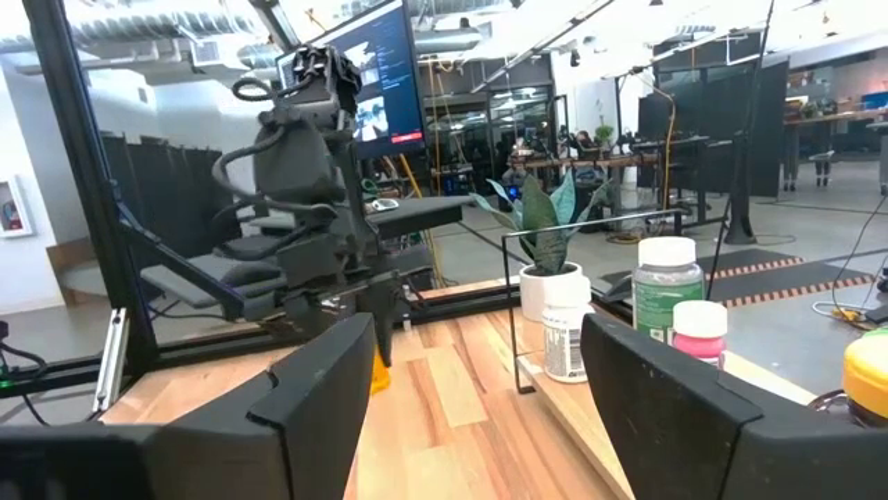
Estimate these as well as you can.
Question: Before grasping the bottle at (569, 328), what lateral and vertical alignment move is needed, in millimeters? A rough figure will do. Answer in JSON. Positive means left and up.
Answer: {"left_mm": -106, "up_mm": -153}

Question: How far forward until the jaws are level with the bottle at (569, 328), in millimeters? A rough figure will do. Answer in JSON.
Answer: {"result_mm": 261}

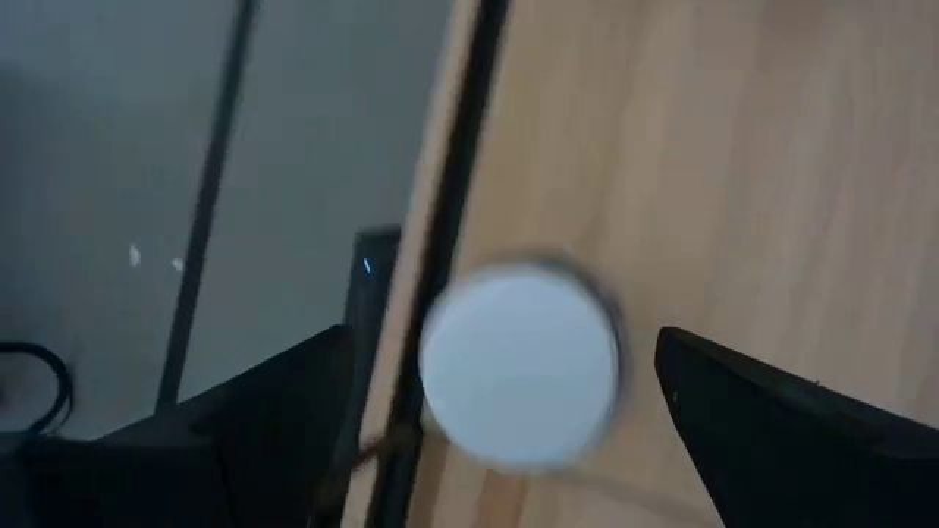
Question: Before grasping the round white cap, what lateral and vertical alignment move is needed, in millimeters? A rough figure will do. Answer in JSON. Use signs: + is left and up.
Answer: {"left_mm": -2, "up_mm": -7}

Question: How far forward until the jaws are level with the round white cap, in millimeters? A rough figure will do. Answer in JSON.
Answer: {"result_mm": 8}

